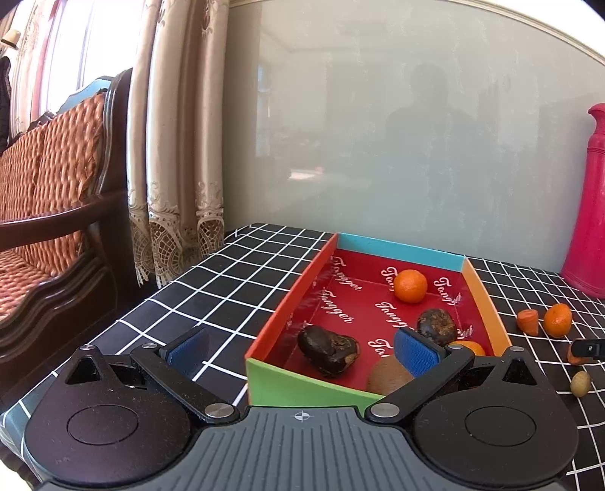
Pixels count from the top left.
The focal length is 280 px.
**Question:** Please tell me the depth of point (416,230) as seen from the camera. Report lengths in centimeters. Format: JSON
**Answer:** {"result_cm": 50.7}

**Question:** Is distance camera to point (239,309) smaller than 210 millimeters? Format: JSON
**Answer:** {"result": false}

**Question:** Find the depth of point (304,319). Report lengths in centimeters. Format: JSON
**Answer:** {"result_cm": 24.1}

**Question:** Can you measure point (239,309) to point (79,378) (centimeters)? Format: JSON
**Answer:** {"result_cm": 20.8}

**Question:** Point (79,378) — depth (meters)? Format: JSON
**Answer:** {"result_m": 0.064}

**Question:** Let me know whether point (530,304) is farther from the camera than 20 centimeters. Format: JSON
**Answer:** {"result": true}

